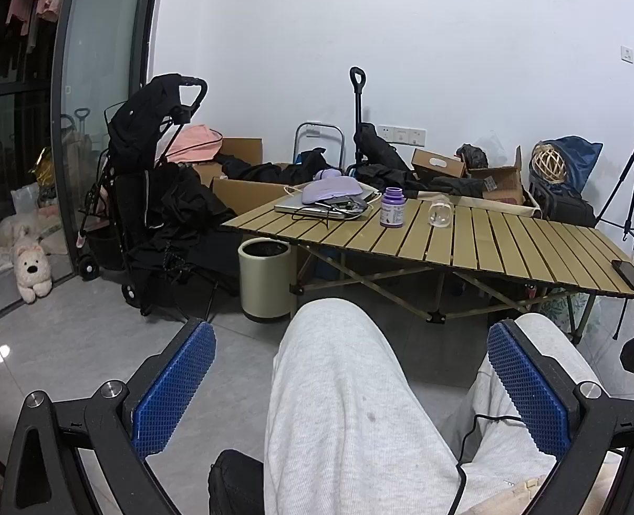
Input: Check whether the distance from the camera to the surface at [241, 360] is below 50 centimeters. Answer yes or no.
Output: No
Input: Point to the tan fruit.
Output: Tan fruit not visible
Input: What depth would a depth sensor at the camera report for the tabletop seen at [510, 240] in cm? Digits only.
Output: 75.0
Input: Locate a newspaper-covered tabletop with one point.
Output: Not in this picture
